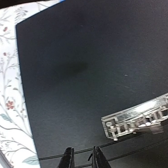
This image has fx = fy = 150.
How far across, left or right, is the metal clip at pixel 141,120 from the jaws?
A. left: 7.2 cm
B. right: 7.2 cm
B
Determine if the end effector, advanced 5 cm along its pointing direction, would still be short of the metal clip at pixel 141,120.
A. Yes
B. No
A
